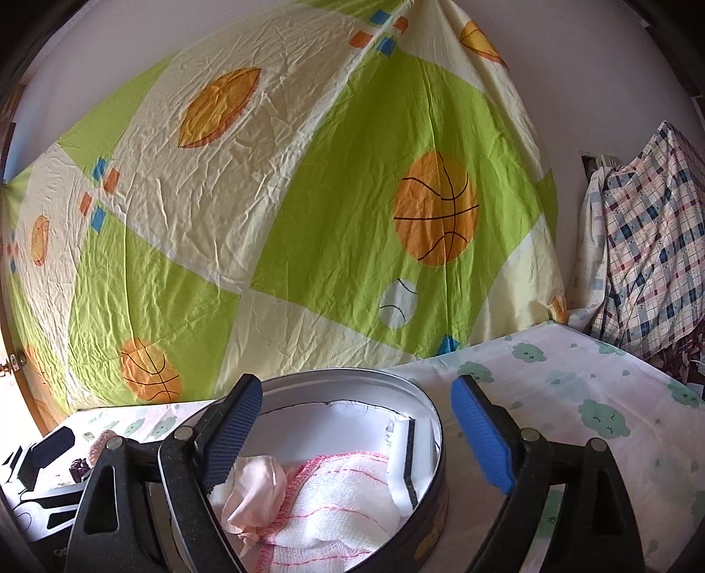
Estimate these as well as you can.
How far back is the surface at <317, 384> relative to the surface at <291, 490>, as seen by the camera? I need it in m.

approximately 0.141 meters

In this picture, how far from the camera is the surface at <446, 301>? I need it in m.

approximately 0.392 meters

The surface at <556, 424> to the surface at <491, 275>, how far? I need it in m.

approximately 0.250 meters

